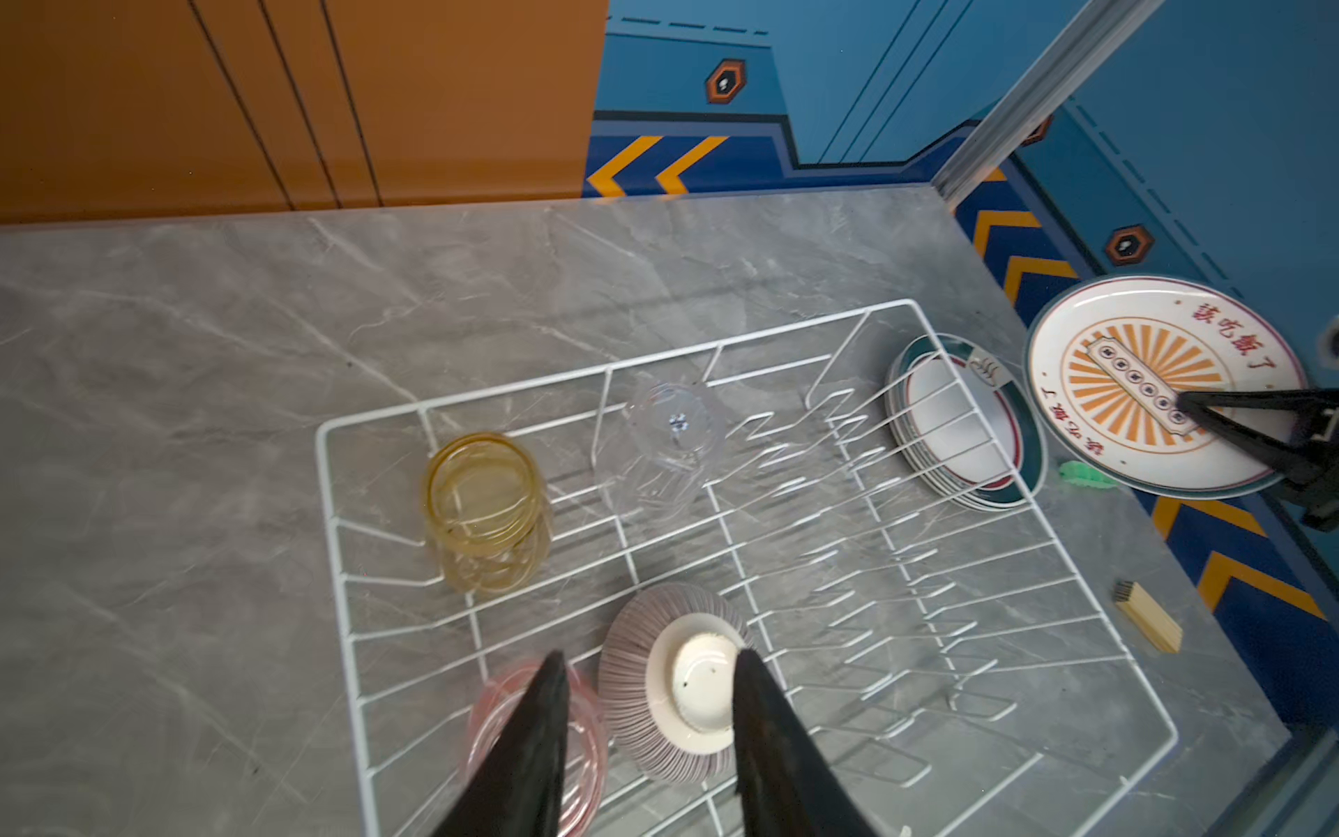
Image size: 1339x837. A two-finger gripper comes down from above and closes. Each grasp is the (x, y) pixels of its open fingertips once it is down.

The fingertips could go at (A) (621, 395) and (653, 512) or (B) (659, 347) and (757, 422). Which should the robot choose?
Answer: A

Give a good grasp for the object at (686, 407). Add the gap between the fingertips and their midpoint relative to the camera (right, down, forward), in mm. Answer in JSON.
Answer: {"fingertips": [[610, 405], [713, 492]], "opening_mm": 90, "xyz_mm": [5, 24, 323]}

